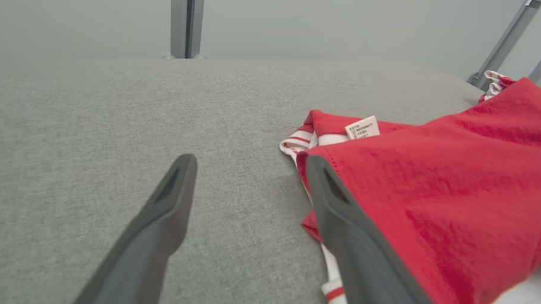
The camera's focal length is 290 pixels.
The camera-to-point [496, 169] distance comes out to 177mm.
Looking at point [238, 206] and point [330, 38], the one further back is point [330, 38].
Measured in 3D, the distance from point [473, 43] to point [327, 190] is 1154mm.
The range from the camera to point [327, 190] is 87mm.
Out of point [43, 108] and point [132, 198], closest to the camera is point [132, 198].
